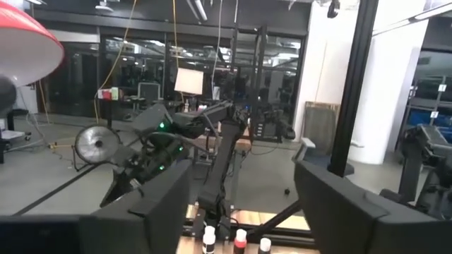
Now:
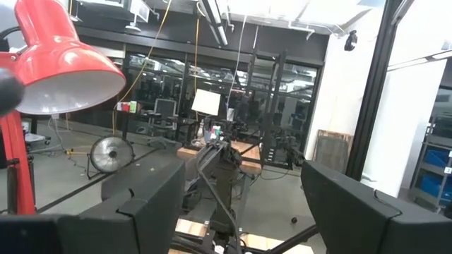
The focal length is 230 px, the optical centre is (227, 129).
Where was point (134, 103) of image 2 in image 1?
[115, 89]
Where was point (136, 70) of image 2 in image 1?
[114, 55]
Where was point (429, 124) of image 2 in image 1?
[411, 87]
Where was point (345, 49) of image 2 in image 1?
[328, 16]
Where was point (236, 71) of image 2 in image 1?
[219, 48]
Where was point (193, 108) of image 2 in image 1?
[176, 88]
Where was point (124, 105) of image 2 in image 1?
[105, 92]
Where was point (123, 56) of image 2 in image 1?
[98, 40]
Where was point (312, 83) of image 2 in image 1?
[297, 55]
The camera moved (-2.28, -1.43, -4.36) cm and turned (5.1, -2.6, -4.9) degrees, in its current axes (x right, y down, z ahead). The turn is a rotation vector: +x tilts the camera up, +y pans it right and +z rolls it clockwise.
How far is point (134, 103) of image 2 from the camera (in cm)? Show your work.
Match in image 1: (115, 89)
Lens distortion: small
Corrected for the turn = (115, 89) rotated by (-5.1, 2.6, 4.9) degrees = (132, 102)
Shift in x = 132 − 134 = -2 px, too small to triangulate
Depth ≈ 448.1 cm
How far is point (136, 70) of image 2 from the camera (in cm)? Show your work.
Match in image 1: (114, 55)
Lens distortion: small
Corrected for the turn = (114, 55) rotated by (-5.1, 2.6, 4.9) degrees = (135, 70)
Shift in x = 135 − 136 = -1 px, too small to triangulate
Depth ≈ 485.6 cm
